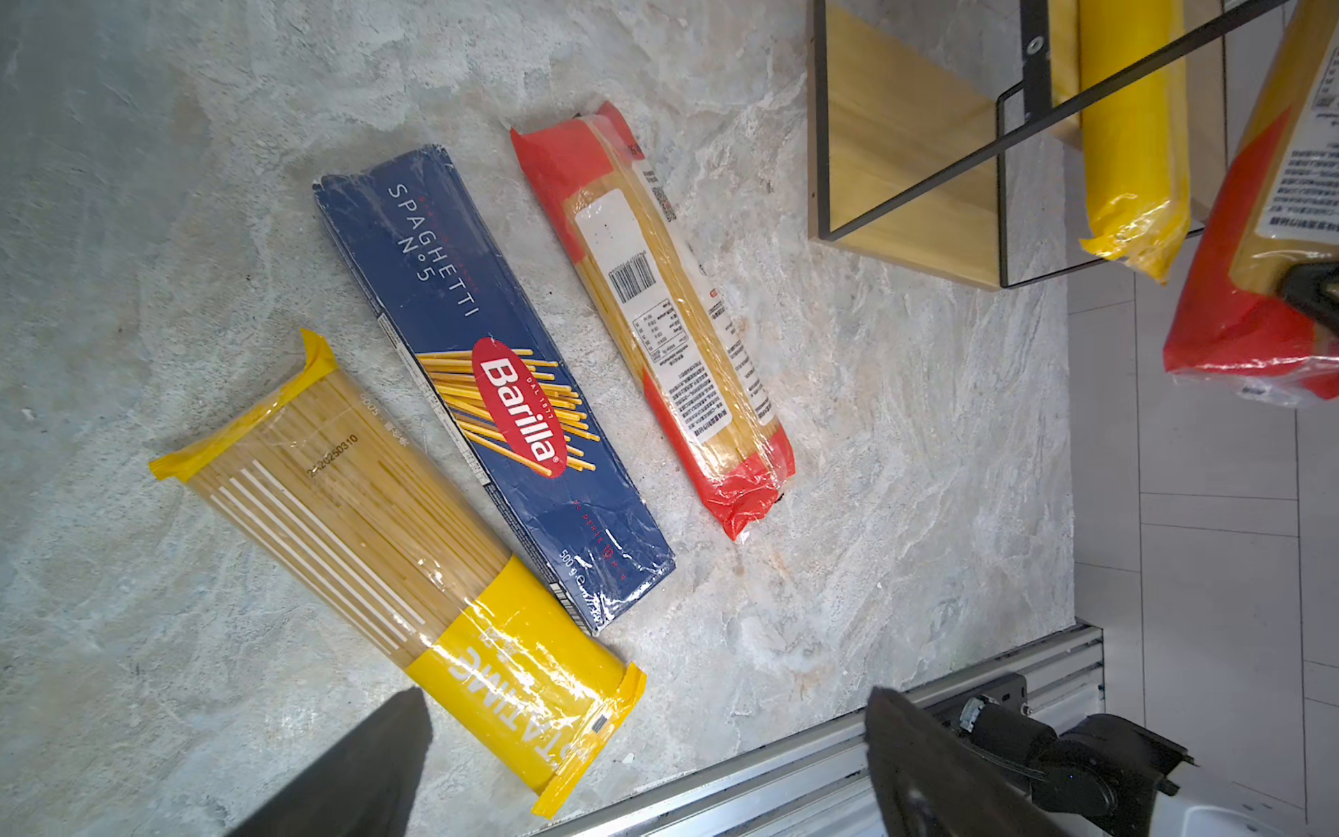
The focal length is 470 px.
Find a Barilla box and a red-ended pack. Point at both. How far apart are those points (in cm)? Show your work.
Barilla box: at (406, 228), depth ≈ 24.4 cm
Red-ended pack: at (583, 161), depth ≈ 29.8 cm
Gap in the image plane ≈ 10.5 cm
Depth gap = 29.8 - 24.4 = 5.4 cm
Total distance = sqrt(gap in the image plane^2 + depth gap^2) = sqrt(10.5^2 + 5.4^2) = 11.8 cm
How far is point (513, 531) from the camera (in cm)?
27.7
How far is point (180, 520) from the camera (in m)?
0.224
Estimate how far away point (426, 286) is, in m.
0.247
